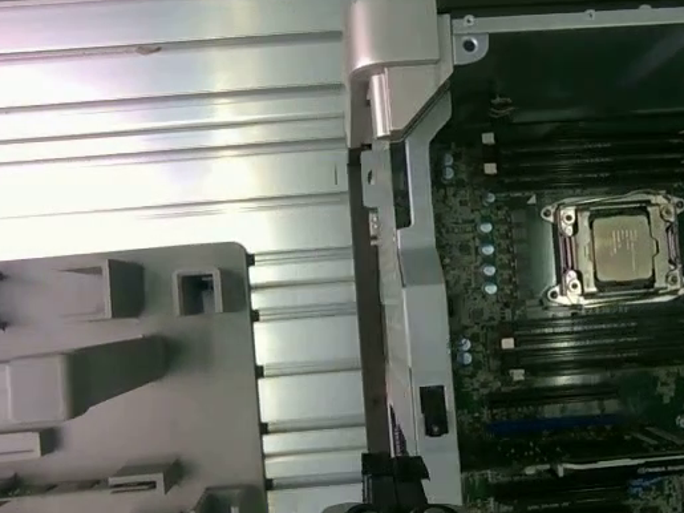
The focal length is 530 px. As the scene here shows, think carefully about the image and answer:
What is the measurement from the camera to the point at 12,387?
0.23m

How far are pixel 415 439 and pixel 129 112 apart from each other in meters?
0.31

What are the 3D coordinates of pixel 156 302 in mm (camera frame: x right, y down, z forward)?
(-129, 32, 368)

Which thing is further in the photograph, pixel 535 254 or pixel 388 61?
pixel 535 254

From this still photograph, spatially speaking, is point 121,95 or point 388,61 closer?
point 388,61

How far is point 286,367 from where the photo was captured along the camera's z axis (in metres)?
0.37

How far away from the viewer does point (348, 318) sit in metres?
0.37

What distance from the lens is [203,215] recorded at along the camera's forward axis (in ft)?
1.24

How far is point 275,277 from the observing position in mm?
375

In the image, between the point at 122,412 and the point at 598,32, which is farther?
the point at 122,412

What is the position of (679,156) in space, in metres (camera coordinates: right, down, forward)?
(0.233, -0.069, 0.356)

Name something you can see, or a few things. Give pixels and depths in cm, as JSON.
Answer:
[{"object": "fixture plate", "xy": [202, 416], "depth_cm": 36.2}]

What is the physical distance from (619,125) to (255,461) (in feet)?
1.12

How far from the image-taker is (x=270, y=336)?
1.219 ft

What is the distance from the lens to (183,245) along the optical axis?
14.82 inches

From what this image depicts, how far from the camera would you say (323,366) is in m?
0.37

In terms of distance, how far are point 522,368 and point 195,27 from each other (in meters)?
0.33

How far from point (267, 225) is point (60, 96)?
0.18 meters
